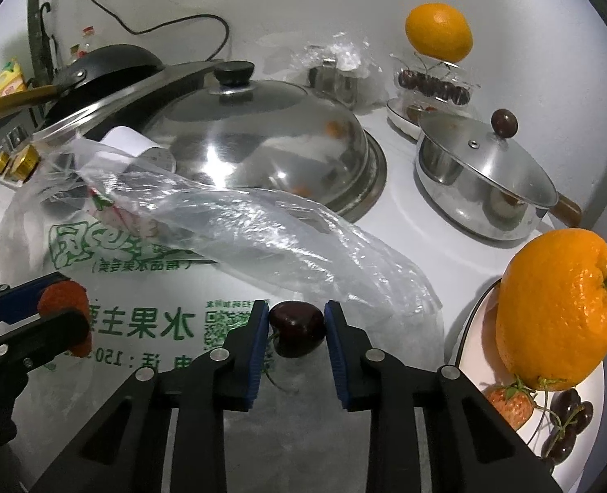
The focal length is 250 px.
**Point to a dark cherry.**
(297, 327)

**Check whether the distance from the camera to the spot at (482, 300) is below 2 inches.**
No

